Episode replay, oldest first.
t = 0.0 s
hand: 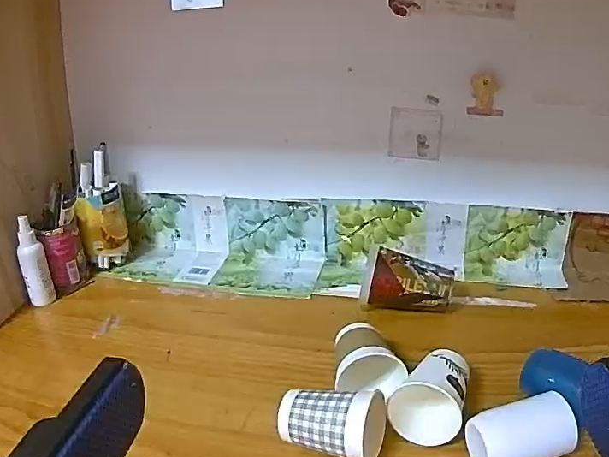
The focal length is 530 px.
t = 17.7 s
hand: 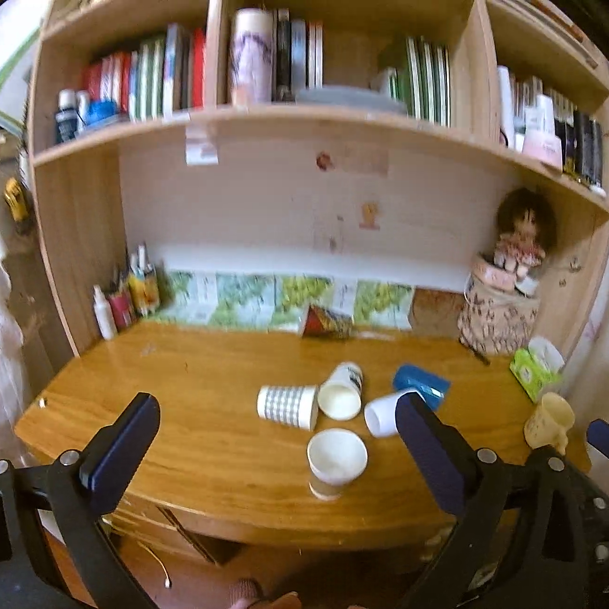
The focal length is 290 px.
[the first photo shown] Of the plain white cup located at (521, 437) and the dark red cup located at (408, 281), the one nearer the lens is the plain white cup.
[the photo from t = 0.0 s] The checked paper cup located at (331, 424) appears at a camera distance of 16.5 in.
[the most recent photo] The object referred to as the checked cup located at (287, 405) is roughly 3.6 in long.
